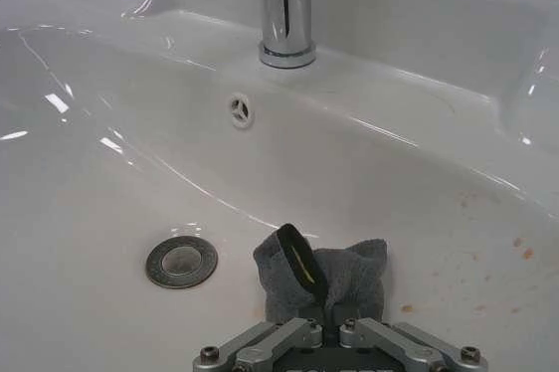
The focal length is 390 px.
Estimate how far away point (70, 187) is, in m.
0.376
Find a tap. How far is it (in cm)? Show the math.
Pixel: (287, 47)
Endpoints: (262, 25), (309, 25)
Size in the image = 309 − 262 = 47 px
Real size ≈ 4.0 cm
Depth = focal length × real size ÷ size in the image = 390 × 4.0 ÷ 47 = 33.2 cm
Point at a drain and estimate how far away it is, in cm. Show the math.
Pixel: (182, 262)
Endpoints: (146, 262), (217, 262)
Size in the image = 217 − 146 = 71 px
Real size ≈ 6.1 cm
Depth = focal length × real size ÷ size in the image = 390 × 6.1 ÷ 71 = 33.5 cm
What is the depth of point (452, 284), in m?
0.235
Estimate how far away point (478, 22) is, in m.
0.277
